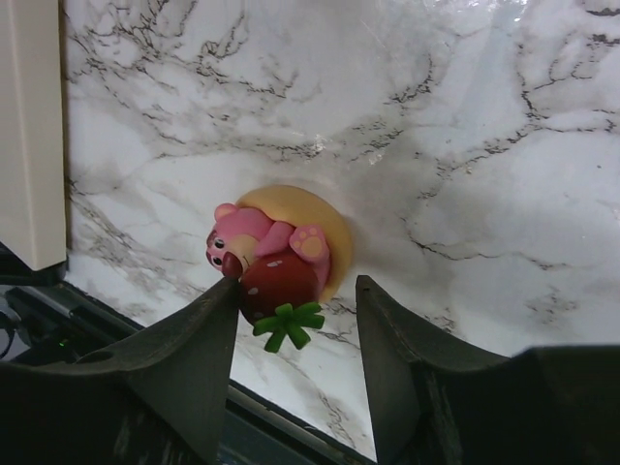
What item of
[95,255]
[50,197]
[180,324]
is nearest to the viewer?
[180,324]

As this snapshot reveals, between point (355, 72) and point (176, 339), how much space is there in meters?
0.11

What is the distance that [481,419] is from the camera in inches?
1.76

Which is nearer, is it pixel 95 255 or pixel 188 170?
pixel 188 170

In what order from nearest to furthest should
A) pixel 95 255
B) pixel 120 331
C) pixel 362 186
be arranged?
pixel 362 186, pixel 95 255, pixel 120 331

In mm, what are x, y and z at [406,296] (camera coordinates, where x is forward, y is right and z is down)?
(168, 41, 27)

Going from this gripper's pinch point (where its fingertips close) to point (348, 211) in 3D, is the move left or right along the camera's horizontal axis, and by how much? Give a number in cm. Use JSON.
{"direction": "right", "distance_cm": 2.1}

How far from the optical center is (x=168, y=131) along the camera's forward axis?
0.19 m

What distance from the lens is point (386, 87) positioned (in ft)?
0.45

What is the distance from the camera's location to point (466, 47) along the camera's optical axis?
0.12 m

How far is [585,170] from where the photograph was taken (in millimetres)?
119

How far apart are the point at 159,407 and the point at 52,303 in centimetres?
35.1

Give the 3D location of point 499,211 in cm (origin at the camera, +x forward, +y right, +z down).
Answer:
(13.5, 6.7, -0.8)

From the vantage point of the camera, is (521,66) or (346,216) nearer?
(521,66)

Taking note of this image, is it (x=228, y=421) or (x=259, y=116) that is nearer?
(x=259, y=116)

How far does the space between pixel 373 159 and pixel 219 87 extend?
77 mm

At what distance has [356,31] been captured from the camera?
133mm

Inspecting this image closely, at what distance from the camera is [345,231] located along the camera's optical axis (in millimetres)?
165

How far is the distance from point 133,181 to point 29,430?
0.662 feet

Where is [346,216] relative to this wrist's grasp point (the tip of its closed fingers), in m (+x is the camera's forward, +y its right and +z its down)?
(0.017, 0.021, -0.027)

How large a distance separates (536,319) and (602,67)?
8.9cm

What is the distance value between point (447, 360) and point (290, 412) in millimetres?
201

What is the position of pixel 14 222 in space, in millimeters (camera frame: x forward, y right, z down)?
(254, -202, -8)

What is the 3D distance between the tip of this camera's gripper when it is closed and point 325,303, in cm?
4.7

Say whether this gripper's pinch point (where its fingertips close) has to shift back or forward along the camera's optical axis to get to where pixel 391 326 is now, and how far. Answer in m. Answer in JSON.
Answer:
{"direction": "back", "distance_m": 0.057}

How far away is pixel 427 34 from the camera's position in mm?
124

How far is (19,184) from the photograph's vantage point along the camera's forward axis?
0.754 ft
